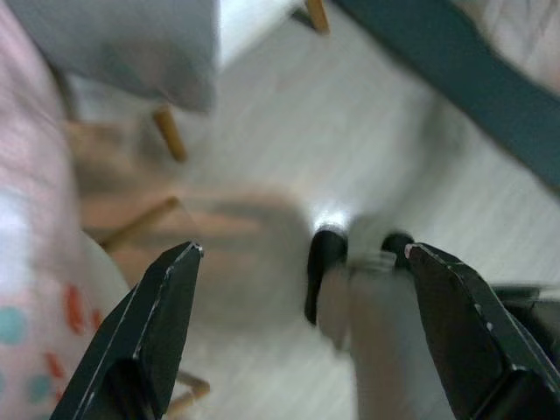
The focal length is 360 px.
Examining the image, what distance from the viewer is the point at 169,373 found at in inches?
3.18

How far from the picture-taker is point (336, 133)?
689 millimetres

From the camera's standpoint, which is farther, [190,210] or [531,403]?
[190,210]

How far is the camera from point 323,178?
694 millimetres

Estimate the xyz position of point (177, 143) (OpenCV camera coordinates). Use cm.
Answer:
(-17.8, -10.9, 59.7)

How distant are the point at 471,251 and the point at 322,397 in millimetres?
407

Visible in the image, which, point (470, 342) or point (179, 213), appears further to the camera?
point (179, 213)

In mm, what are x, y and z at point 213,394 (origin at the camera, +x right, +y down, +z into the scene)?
(-136, 356, 685)

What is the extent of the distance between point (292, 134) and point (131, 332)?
2.102ft

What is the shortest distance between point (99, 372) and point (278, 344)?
667mm

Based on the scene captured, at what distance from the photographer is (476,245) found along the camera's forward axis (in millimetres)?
704

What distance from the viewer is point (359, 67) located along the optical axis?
2.283 feet

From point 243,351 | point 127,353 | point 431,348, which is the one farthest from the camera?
point 243,351

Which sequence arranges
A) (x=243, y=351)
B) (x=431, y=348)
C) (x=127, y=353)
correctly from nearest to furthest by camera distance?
(x=127, y=353) < (x=431, y=348) < (x=243, y=351)

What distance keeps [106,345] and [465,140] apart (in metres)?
0.768

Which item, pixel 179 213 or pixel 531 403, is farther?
pixel 179 213

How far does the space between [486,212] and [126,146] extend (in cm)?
72.1

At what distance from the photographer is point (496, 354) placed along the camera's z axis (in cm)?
6.9

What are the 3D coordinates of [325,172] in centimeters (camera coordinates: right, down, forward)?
(8.0, -7.0, 69.4)

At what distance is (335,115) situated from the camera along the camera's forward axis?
69.1cm

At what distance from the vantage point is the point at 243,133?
685mm

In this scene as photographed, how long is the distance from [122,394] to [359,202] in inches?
25.30

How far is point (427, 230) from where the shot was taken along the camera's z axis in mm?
700
